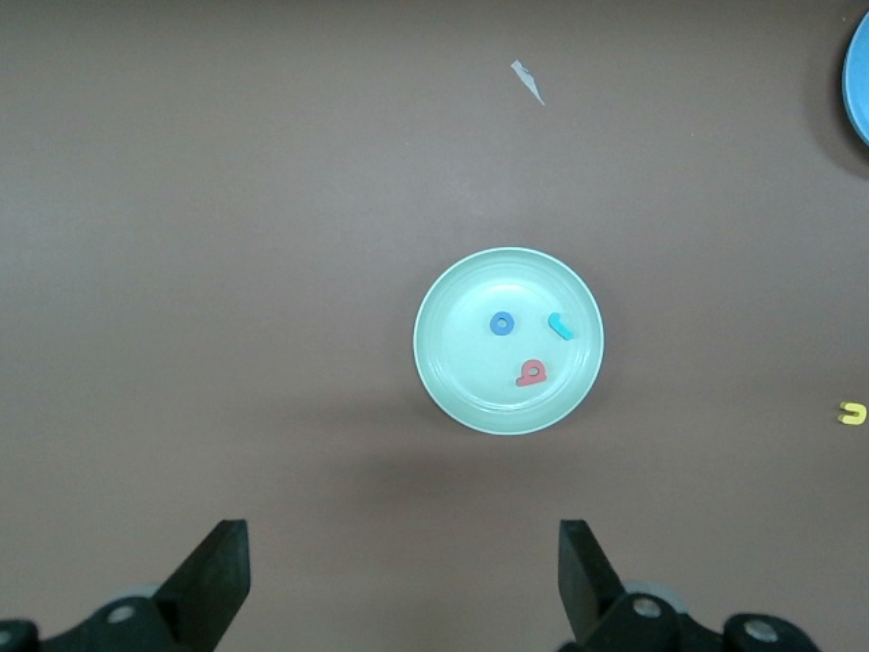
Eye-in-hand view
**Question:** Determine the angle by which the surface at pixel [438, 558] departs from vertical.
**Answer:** Approx. 90 deg

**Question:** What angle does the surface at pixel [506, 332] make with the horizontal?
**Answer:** Approx. 4 deg

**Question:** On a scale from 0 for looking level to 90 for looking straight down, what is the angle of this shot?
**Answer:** Approx. 85 deg

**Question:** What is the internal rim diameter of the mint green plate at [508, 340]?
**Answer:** Approx. 185 mm

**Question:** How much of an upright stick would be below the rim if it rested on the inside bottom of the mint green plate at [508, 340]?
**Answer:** Approx. 20 mm

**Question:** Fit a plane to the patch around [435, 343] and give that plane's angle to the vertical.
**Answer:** Approx. 65 deg

